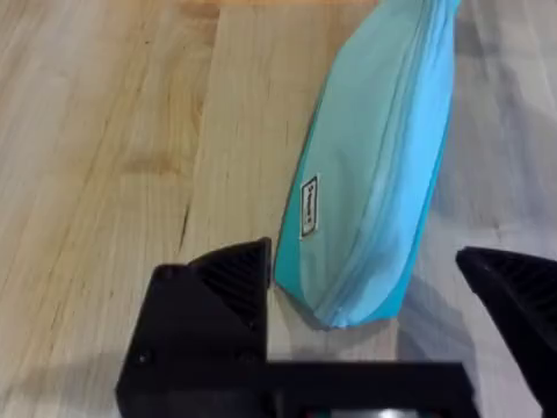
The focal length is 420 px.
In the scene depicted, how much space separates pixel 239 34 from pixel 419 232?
210 millimetres

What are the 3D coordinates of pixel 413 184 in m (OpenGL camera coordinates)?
(0.070, 0.013, -0.220)

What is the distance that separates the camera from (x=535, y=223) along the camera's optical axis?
298mm

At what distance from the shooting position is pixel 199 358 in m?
0.104

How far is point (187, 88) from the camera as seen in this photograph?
1.012ft

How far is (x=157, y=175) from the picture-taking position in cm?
27.5

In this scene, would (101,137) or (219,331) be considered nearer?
(219,331)

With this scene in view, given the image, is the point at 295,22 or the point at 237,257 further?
the point at 295,22

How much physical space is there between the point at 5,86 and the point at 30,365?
190 millimetres

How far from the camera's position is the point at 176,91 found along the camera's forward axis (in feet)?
1.006

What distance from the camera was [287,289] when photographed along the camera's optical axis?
0.247m

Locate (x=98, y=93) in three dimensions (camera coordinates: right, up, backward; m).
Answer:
(-0.127, 0.081, -0.297)

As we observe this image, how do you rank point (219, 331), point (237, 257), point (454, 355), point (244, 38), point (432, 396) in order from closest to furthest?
1. point (432, 396)
2. point (219, 331)
3. point (237, 257)
4. point (454, 355)
5. point (244, 38)

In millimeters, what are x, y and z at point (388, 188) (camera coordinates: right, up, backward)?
(47, 9, -184)

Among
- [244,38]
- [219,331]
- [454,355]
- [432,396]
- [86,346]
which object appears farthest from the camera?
[244,38]

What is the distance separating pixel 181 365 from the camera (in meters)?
0.102

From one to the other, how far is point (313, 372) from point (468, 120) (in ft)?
0.965

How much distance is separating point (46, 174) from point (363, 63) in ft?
0.682

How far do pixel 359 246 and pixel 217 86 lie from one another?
0.603ft

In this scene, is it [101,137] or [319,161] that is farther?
[101,137]

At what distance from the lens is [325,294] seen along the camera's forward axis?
0.683 feet

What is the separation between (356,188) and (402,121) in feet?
0.123

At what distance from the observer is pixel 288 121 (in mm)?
308
